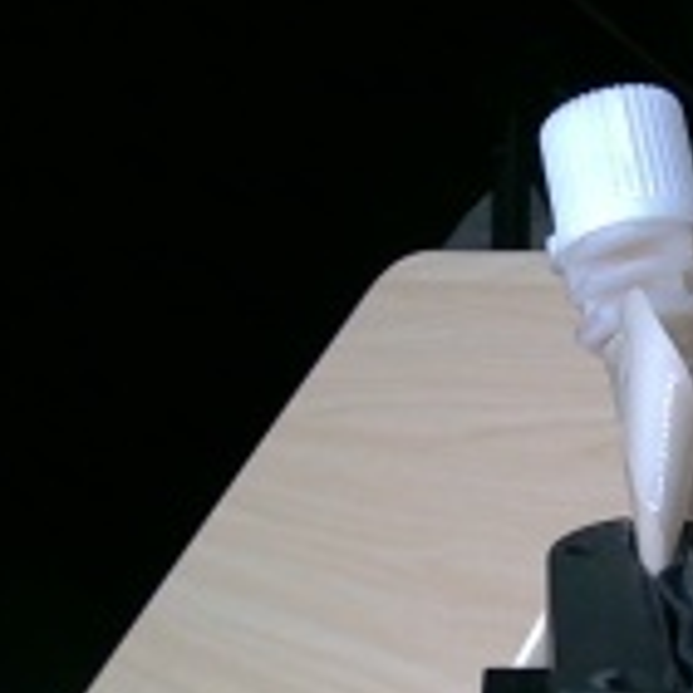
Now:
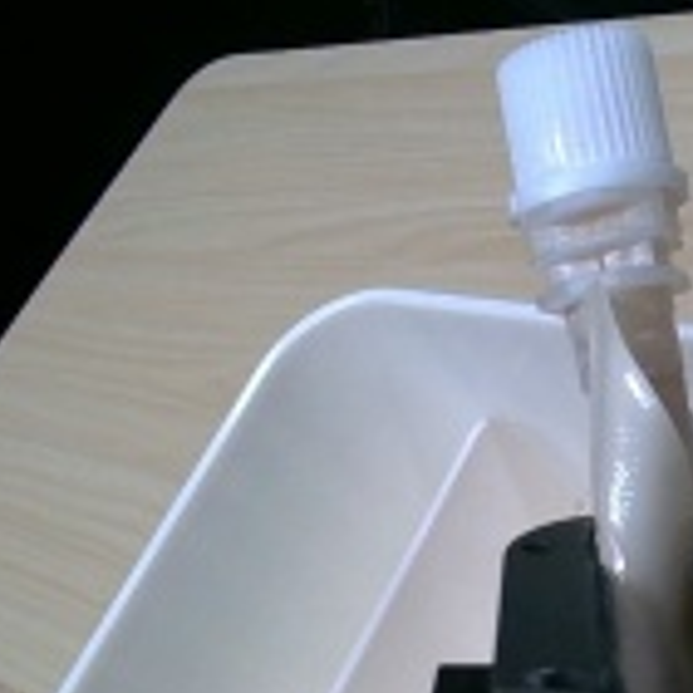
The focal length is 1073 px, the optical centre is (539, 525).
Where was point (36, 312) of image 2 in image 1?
[251, 478]
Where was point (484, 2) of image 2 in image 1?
hidden
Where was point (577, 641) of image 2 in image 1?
on the gripper
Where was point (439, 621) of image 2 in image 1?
out of view
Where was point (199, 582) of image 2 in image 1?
out of view
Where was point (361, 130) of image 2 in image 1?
[554, 335]
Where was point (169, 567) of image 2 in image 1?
out of view
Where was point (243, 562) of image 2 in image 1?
out of view
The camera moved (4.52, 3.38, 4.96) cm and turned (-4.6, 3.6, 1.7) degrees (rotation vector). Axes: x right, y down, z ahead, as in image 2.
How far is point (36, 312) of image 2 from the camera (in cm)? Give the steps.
In image 1: (251, 478)
Lens distortion: small
Corrected for the turn = (251, 478) rotated by (4.6, -3.6, -1.7) degrees = (173, 399)
Shift in x = 173 − 36 = 137 px
Pixels from centre = 173 − 539 = -366 px
Depth = (focal length × move right − pixels from centre × move ahead) ÷ shift = (1073 × 4.52 − (-366) × 4.96) ÷ 137 = (4849.96 − (-1815.36)) ÷ 137 = 6665.32 ÷ 137 = 48.7 cm
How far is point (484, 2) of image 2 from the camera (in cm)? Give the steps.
In image 1: hidden, so can't triangulate
Depth ≈ 122.7 cm
